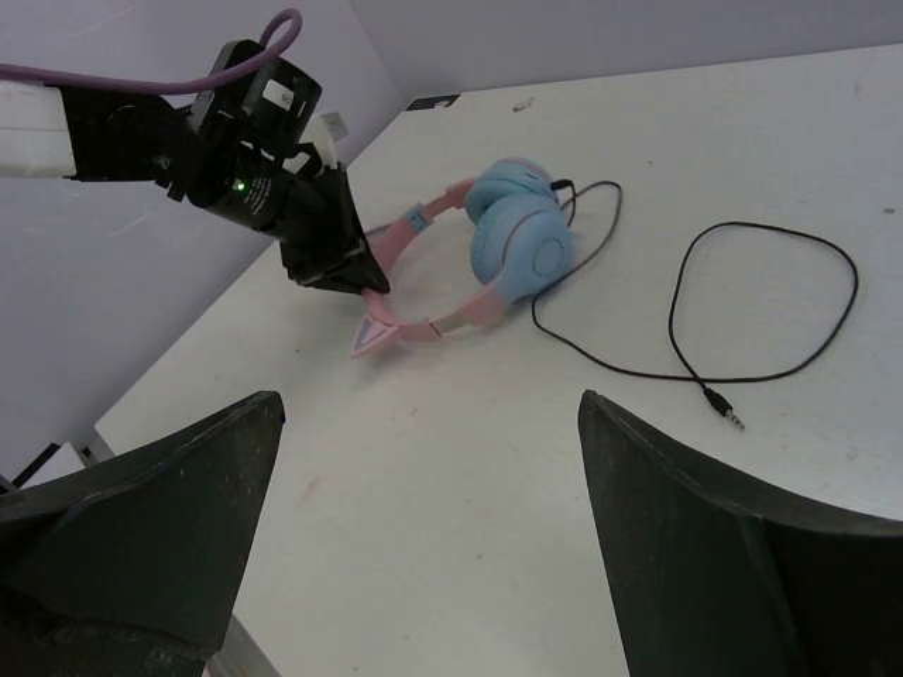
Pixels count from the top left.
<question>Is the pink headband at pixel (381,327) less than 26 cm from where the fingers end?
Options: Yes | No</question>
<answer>No</answer>
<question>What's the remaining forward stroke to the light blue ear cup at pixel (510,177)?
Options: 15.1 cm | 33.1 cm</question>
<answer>33.1 cm</answer>
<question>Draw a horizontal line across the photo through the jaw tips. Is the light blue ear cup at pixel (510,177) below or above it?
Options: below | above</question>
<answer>above</answer>
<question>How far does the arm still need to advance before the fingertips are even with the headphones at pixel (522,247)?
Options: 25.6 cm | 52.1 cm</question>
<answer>25.6 cm</answer>
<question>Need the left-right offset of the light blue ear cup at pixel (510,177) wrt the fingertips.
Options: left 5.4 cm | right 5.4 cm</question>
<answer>right 5.4 cm</answer>
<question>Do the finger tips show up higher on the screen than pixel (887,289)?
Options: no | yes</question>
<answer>no</answer>
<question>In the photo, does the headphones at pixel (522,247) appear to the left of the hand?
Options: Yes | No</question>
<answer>No</answer>
